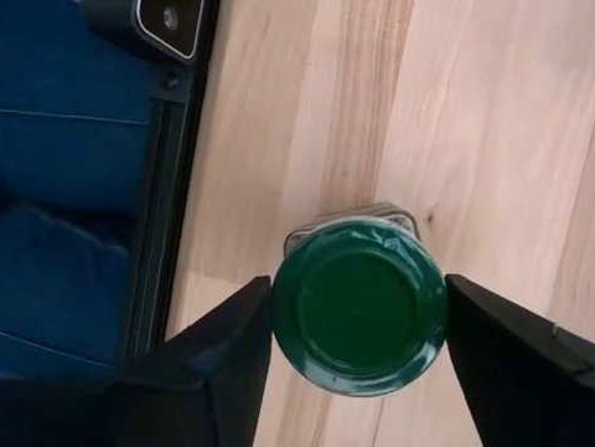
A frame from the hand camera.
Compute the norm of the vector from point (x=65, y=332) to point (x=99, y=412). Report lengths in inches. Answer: around 12.4 inches
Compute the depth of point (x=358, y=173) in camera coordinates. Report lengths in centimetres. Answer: around 20.1 centimetres
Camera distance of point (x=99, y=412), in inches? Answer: around 1.4 inches
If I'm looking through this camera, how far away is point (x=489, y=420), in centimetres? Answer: around 7.8 centimetres
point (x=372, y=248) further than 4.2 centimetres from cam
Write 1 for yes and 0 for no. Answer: 1
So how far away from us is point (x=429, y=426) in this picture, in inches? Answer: around 8.1 inches
